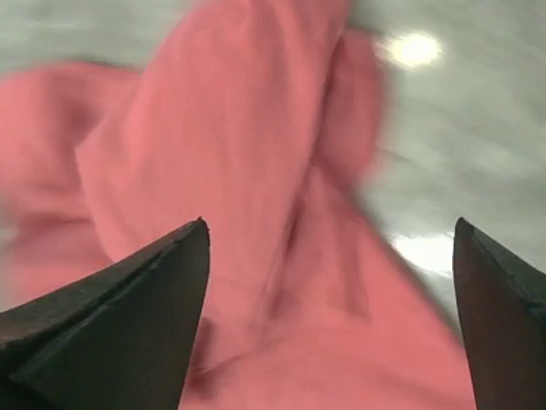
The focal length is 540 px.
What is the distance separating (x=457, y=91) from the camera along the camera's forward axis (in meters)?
0.258

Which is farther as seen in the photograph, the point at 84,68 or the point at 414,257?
the point at 84,68

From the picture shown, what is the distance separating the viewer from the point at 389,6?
26.4cm

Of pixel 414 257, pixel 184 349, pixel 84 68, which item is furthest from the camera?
pixel 84 68

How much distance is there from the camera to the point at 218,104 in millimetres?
275

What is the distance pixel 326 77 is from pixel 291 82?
1.7 centimetres

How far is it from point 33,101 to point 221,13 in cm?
15.2

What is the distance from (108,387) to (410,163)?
0.704 ft

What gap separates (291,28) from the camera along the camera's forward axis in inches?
10.23

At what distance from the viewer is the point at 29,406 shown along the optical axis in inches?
2.92

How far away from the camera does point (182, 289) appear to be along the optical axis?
131mm

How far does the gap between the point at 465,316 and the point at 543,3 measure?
0.173 meters

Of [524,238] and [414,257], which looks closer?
[524,238]

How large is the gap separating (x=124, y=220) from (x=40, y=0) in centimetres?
18.6

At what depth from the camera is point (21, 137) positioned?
367 mm

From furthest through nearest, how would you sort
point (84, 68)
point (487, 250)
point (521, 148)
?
point (84, 68), point (521, 148), point (487, 250)

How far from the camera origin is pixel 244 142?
27.6cm

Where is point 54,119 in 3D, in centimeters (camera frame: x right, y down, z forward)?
(-13.4, -5.4, 35.3)

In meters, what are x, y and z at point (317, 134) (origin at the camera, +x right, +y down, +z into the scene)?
(0.023, -0.036, 0.274)

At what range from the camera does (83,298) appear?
0.319 ft

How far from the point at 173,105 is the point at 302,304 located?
0.139 meters

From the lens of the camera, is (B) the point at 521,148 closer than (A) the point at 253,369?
Yes

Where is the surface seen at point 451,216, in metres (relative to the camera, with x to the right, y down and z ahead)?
(0.093, 0.006, 0.274)
